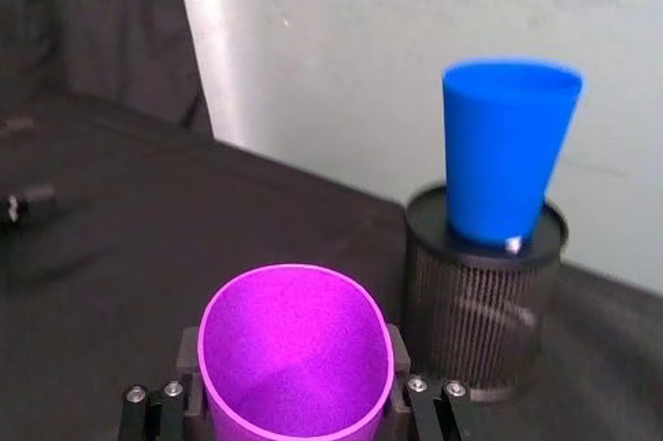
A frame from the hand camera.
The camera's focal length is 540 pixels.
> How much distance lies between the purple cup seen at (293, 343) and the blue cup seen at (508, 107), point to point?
~14.5 cm
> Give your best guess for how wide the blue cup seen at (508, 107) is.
Around 5.2 cm across.
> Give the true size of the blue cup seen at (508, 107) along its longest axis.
Roughly 9.7 cm at its longest.
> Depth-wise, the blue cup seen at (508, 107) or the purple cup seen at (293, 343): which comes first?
The purple cup is closer to the camera.
